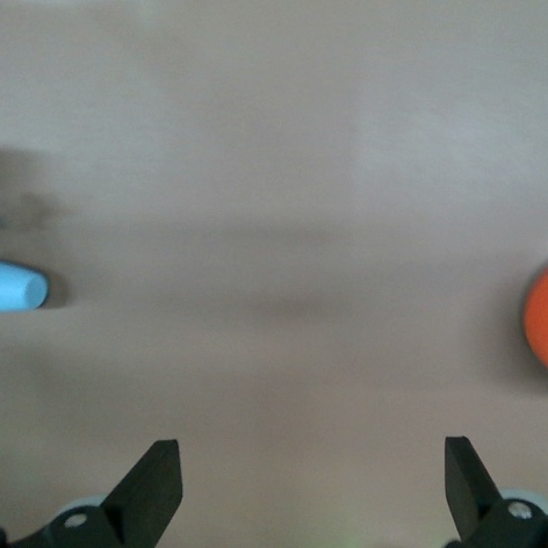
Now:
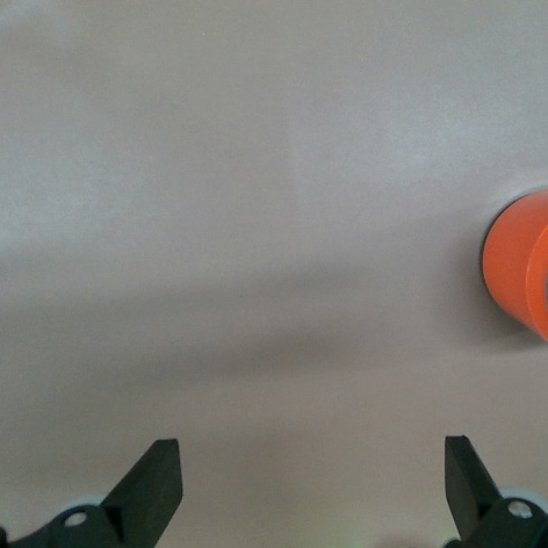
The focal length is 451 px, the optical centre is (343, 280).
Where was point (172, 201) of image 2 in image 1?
[230, 197]
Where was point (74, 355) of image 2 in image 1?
[111, 329]
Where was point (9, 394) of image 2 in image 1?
[44, 354]
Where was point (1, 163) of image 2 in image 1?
[69, 133]
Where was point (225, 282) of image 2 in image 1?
[269, 284]
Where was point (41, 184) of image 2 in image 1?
[104, 160]
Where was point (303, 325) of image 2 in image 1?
[338, 337]
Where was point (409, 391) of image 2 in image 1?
[428, 416]
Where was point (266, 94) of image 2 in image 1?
[340, 108]
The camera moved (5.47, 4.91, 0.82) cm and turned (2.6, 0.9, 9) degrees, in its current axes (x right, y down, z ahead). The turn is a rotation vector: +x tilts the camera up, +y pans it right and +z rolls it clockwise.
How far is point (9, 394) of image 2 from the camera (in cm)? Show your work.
Match in image 1: (44, 354)
Lens distortion: small
Corrected for the turn = (44, 354) rotated by (-2.6, -0.9, -9) degrees = (48, 424)
Shift in x = 48 - 9 = 39 px
Pixels from centre = 48 - 343 = -295 px
Depth = (focal length * move right - pixels from centre * move ahead) / shift = (451 * 5.47 - (-295) * 0.82) / 39 = (2466.97 - (-241.9)) / 39 = 2708.87 / 39 = 69.5 cm
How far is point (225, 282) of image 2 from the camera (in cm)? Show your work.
Match in image 1: (269, 284)
Lens distortion: small
Corrected for the turn = (269, 284) rotated by (-2.6, -0.9, -9) degrees = (265, 317)
Shift in x = 265 - 225 = 40 px
Pixels from centre = 265 - 343 = -78 px
Depth = (focal length * move right - pixels from centre * move ahead) / shift = (451 * 5.47 - (-78) * 0.82) / 40 = (2466.97 - (-63.96)) / 40 = 2530.93 / 40 = 63.3 cm
